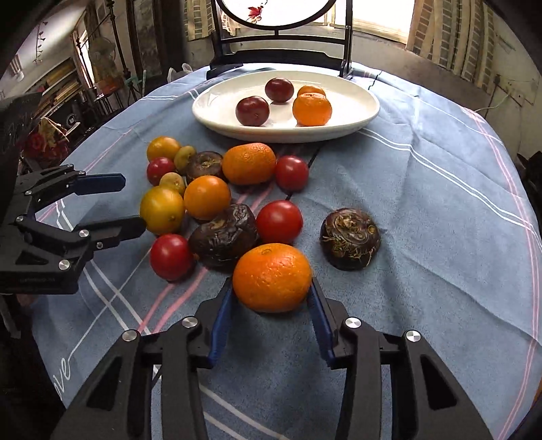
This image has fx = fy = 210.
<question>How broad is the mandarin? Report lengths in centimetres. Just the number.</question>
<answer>4.2</answer>
